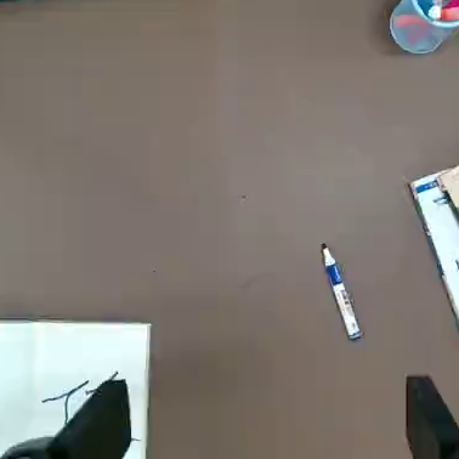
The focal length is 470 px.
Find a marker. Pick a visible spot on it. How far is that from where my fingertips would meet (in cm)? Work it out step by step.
Where the fingertips would meet: at (272, 380), depth ≈ 15.6 cm
Marker: at (333, 268), depth ≈ 63.8 cm
Ahead = object depth - fingertip depth = 63.8 - 15.6 = 48.2 cm
Right of the fingertips ≈ 5.7 cm
Down from the fingertips ≈ 1.7 cm
Distance = √(ahead² + right² + down²) = √(48.2² + 5.7² + 1.7²) = 48.6 cm
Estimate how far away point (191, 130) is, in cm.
64.3
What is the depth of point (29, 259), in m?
0.62
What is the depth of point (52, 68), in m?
0.63
